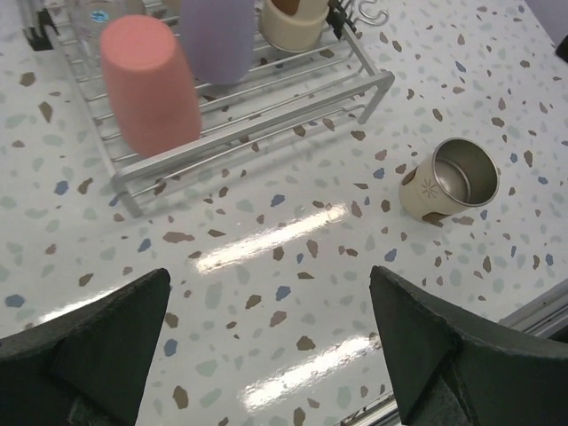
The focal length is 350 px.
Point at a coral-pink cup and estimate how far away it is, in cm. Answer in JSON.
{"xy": [146, 73], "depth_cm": 24.1}
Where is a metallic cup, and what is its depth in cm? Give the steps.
Pixel: (456, 179)
Edge pixels: (415, 218), (486, 153)
Apparent size = sqrt((486 - 415)^2 + (218 - 153)^2) = 96 px
Real size ≈ 10.3 cm
Depth = focal length * real size / apparent size = 350 * 10.3 / 96 = 37.6 cm
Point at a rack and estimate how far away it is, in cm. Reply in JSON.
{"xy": [287, 92], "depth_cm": 43.7}
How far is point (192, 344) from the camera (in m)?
0.333
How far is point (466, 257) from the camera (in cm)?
42.0
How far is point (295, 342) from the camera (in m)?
0.352
